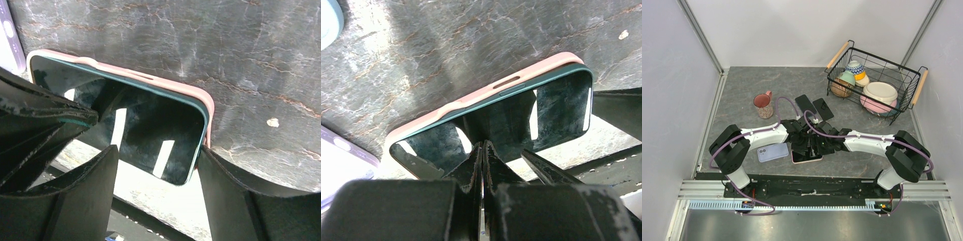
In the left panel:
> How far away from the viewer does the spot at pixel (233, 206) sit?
0.079m
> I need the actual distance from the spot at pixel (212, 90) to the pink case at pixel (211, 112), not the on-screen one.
0.014m
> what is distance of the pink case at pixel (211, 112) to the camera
0.127m
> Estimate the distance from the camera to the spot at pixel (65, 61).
0.147m
